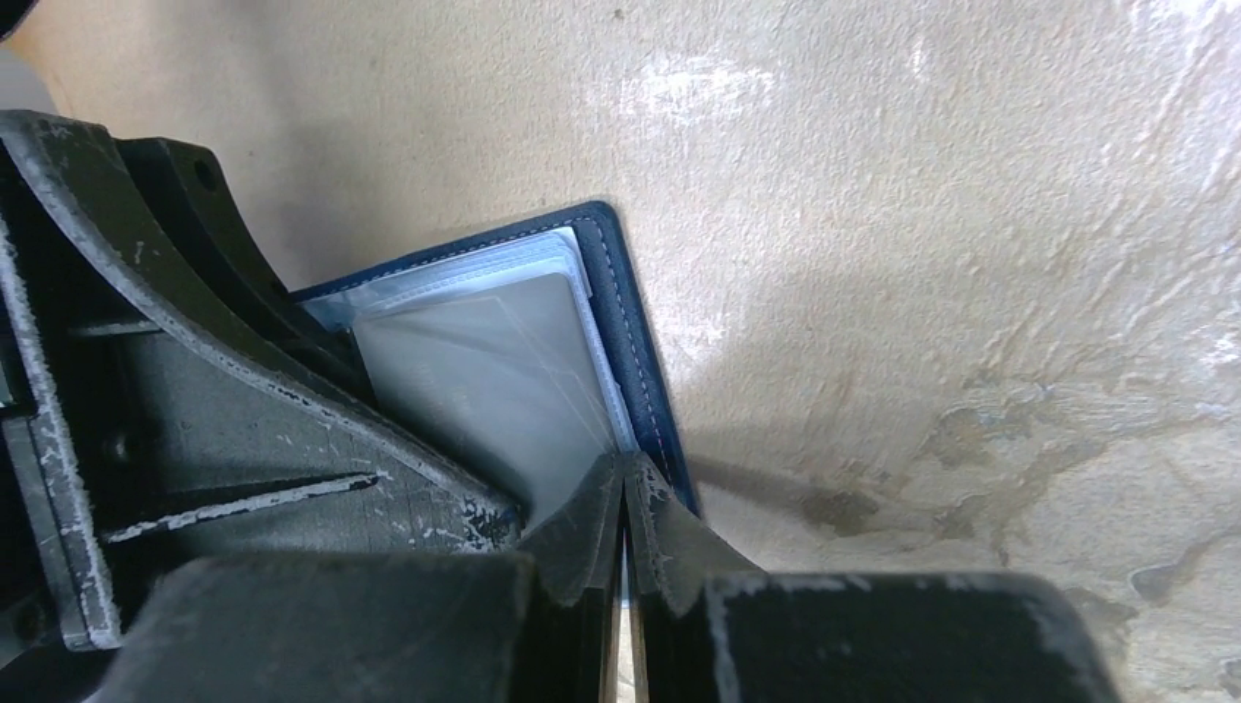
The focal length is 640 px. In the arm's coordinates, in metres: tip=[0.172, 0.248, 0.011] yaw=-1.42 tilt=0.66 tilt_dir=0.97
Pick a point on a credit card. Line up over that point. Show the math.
Credit card: pixel (490, 384)
Spot straight below the gripper: (644, 453)
Offset right in the picture ≈ -0.035 m
Offset up in the picture ≈ 0.016 m
Picture right, in the arm's axes = (cos(yaw), sin(yaw)) = (cos(-1.42), sin(-1.42)) = (0.150, -0.989)
Picture up, in the arm's axes = (-sin(yaw), cos(yaw)) = (0.989, 0.150)
Move = offset right × picture right + offset up × picture up = -0.035 × (0.150, -0.989) + 0.016 × (0.989, 0.150) = (0.011, 0.037) m
New position = tip + move = (0.172, 0.248) + (0.011, 0.037) = (0.183, 0.285) m
Length of the move = √(0.011² + 0.037²) = 0.039 m
Lined up before moving (within 0.02 m)? 0.039 ≥ 0.02, so no
